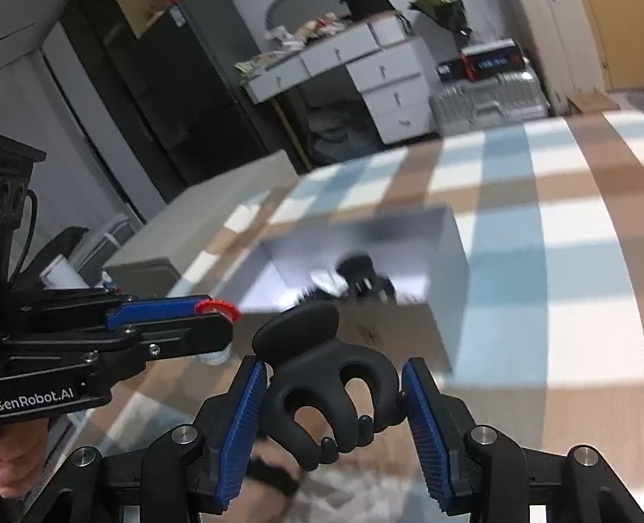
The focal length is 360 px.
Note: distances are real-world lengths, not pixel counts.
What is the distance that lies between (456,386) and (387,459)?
0.059 m

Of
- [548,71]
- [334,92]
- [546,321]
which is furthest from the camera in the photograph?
[334,92]

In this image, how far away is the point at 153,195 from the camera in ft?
9.405

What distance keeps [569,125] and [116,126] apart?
3.104m

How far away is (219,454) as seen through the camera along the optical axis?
0.233 ft

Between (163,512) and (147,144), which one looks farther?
(147,144)

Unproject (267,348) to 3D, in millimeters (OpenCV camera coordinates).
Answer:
(-17, 27, 110)

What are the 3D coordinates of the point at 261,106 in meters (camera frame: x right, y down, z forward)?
(-0.374, -0.950, 2.017)

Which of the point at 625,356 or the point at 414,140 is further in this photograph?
the point at 414,140

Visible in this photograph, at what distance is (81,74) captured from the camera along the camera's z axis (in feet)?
7.301

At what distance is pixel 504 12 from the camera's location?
54.39 inches

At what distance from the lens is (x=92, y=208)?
286.2 cm

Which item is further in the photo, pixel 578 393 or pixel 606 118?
pixel 606 118

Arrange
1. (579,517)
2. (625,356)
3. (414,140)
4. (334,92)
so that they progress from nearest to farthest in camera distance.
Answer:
(579,517)
(625,356)
(414,140)
(334,92)

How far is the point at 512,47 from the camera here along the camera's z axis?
101.2 cm

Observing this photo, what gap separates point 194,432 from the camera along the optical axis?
76 mm

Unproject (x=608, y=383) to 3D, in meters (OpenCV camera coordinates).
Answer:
(0.152, 0.064, 0.136)

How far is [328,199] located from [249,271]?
233 mm

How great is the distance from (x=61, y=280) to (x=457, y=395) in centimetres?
134.6

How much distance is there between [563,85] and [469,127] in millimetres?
498

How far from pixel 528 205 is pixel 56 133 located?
144.86 inches

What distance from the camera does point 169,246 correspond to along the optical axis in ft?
1.850

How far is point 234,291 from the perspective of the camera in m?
0.298
